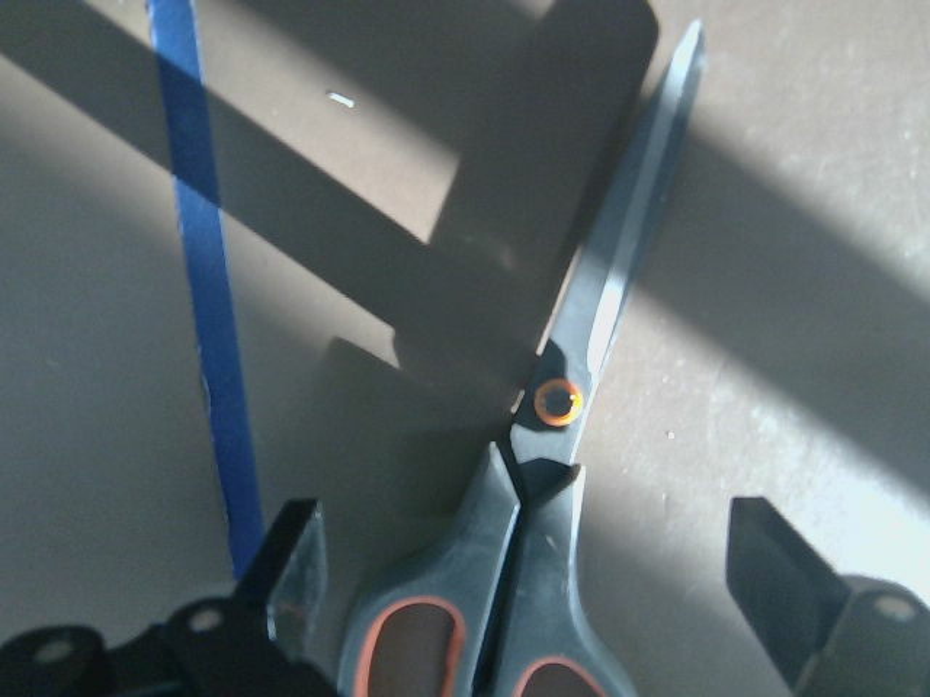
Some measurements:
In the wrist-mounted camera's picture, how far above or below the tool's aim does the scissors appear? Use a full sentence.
In the tool frame, the up-or-down offset from the tool line to the scissors is 0.011 m down.
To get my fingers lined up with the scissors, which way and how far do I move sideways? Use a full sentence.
The side-to-side move that centers the gripper on the scissors is 0.006 m left.
